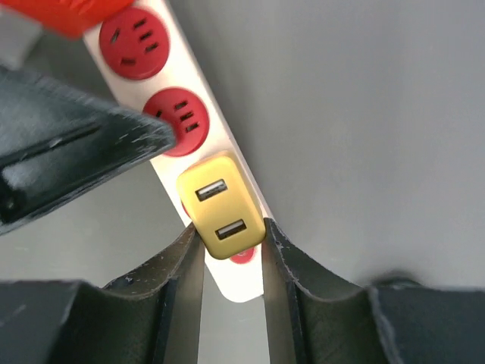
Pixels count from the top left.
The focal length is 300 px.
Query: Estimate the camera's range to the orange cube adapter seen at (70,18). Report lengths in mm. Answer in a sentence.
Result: Relative to the camera, the orange cube adapter seen at (70,18) sits at a depth of 140 mm.
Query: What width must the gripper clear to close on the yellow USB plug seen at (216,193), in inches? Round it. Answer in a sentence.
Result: A gripper closing on the yellow USB plug seen at (216,193) needs an opening of about 1 in.
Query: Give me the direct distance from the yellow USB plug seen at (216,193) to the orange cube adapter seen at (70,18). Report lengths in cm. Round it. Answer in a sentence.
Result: The Euclidean distance from the yellow USB plug seen at (216,193) to the orange cube adapter seen at (70,18) measures 11 cm.
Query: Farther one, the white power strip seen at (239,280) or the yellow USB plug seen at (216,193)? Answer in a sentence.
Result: Between the yellow USB plug seen at (216,193) and the white power strip seen at (239,280), the one that lies farther from the camera is the white power strip.
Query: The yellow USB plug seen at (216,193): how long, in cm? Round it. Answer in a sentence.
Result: At its longest, the yellow USB plug seen at (216,193) measures roughly 4 cm.
